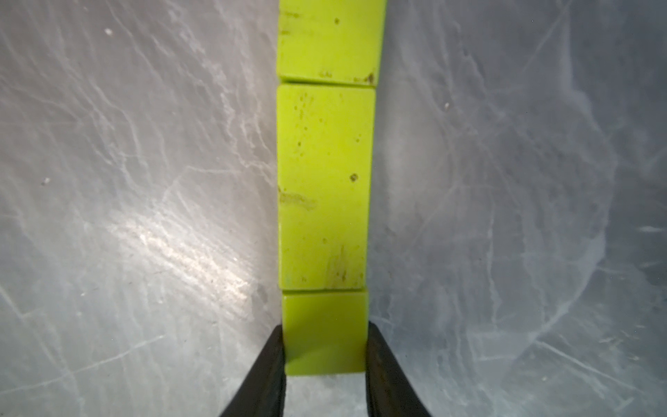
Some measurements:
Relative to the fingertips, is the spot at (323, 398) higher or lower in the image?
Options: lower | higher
lower
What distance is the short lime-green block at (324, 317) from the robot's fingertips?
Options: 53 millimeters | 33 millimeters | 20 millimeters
20 millimeters
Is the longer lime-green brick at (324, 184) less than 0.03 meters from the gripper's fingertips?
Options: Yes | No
No
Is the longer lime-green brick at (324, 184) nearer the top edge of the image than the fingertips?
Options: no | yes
yes
